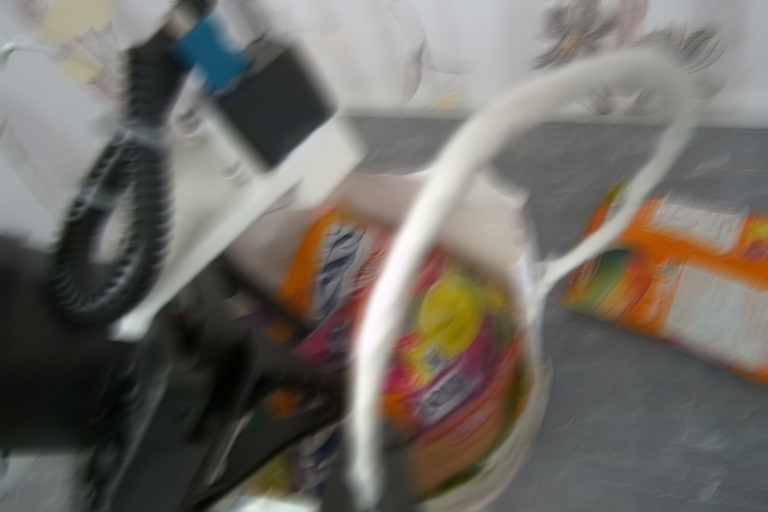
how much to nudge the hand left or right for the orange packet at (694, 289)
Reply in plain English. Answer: Looks like 25.7 cm right.
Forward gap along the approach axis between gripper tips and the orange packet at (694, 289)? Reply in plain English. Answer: 19.4 cm ahead.
